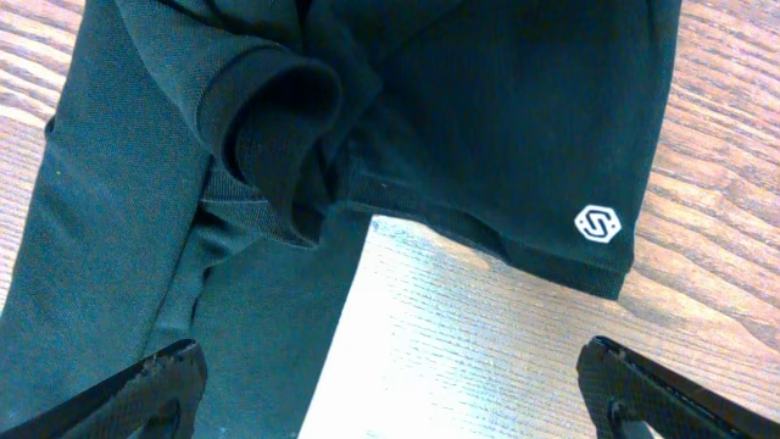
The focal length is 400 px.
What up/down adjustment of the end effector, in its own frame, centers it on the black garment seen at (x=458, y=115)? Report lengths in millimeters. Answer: Up by 38 millimeters.
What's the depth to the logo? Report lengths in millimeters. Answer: Approx. 180 millimeters.
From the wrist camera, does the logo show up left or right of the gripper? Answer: Right.
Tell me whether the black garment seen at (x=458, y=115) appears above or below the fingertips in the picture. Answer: Above.
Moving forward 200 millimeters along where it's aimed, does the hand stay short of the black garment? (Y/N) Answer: N.
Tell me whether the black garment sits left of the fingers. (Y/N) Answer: N.
